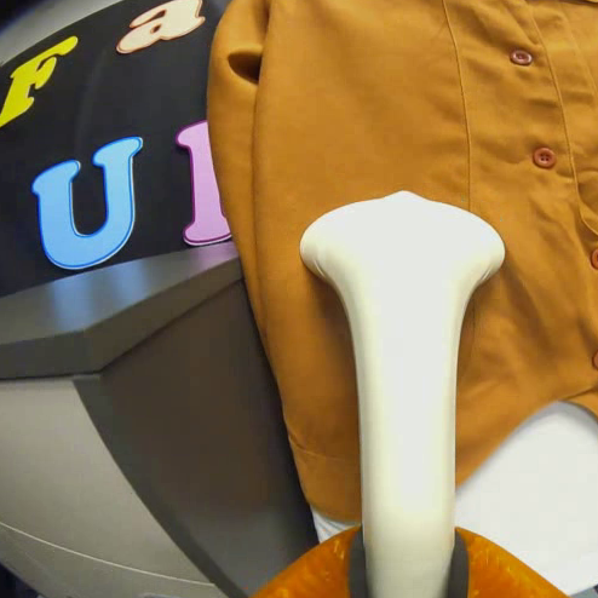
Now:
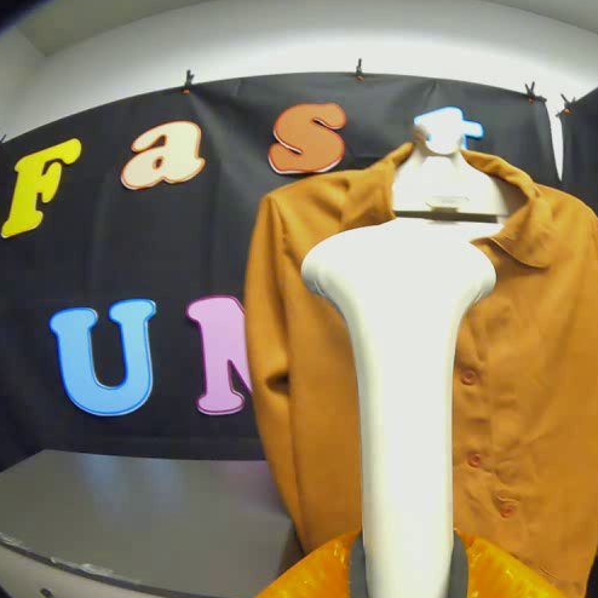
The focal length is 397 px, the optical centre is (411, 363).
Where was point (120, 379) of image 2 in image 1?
[100, 223]
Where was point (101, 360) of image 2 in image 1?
[81, 208]
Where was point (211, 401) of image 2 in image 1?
[198, 229]
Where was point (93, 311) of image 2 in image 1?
[77, 162]
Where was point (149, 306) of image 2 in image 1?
[135, 143]
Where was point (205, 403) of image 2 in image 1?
[191, 233]
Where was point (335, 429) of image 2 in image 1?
[328, 107]
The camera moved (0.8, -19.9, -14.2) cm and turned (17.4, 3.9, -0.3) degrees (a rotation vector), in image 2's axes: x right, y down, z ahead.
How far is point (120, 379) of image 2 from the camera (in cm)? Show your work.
Match in image 1: (100, 223)
Lens distortion: too large to triangulate
Depth: about 80.0 cm
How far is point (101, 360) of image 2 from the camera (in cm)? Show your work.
Match in image 1: (81, 208)
Lens distortion: too large to triangulate
Depth: about 77.7 cm
